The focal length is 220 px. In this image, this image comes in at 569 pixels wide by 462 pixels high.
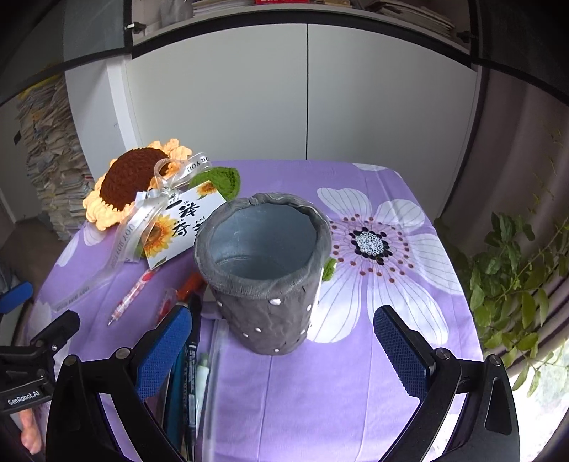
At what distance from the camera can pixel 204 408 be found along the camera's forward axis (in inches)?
4.66

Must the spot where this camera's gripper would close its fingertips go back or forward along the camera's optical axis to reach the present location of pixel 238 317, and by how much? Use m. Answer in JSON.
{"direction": "back", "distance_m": 0.018}

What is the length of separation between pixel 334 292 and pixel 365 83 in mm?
520

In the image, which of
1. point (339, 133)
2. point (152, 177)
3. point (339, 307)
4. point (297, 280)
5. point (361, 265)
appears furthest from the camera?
point (339, 133)

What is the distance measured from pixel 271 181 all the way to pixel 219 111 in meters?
0.334

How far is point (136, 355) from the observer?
0.204ft

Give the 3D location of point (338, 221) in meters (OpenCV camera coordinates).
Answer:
(0.067, -0.026, 0.259)

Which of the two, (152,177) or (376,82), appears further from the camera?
(376,82)

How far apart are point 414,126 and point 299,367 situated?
640mm

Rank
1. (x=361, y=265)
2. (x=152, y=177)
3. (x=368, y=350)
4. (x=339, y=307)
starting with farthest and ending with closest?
1. (x=152, y=177)
2. (x=361, y=265)
3. (x=339, y=307)
4. (x=368, y=350)

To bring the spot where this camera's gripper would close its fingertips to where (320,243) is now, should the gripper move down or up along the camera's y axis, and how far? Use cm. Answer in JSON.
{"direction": "up", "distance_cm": 3.6}

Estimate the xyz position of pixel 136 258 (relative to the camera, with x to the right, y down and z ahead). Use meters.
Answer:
(-0.163, 0.017, 0.206)

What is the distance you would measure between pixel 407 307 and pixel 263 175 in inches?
11.06

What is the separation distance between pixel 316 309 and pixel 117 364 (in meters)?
0.156

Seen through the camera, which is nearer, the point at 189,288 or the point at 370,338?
the point at 370,338

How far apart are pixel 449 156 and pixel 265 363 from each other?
29.59 inches

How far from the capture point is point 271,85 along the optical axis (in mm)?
439

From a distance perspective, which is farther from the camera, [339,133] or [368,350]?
[339,133]

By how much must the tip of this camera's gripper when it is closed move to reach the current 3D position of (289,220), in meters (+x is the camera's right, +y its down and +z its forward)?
(0.003, -0.050, -0.003)

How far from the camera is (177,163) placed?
10.46 inches

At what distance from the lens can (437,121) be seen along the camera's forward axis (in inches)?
17.37

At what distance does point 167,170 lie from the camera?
284 millimetres

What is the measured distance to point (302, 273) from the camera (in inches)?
3.59

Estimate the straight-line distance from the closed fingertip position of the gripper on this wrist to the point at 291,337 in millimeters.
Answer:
23

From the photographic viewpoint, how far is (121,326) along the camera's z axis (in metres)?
0.161

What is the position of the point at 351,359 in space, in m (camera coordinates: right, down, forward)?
(0.053, 0.090, 0.147)

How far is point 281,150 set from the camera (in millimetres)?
569
